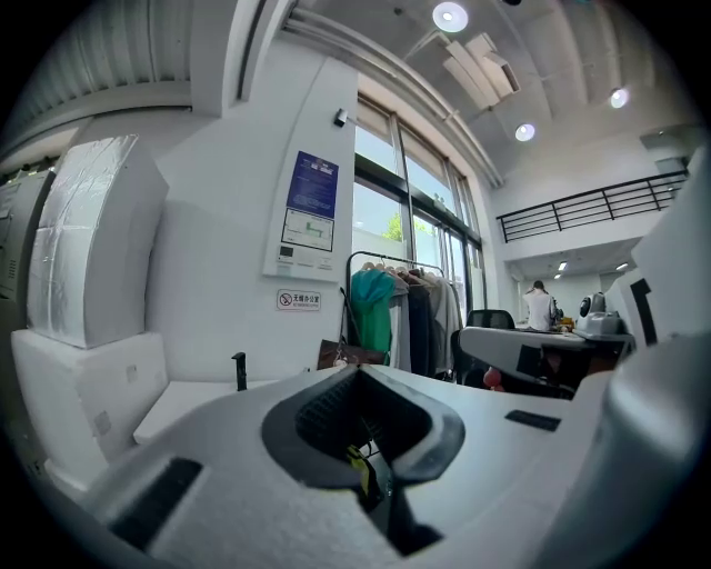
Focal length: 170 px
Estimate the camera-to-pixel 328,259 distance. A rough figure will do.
roughly 0.96 m
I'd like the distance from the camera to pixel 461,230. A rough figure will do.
roughly 2.72 m
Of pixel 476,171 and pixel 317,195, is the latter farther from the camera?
nope
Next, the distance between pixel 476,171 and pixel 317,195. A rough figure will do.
roughly 4.98 m
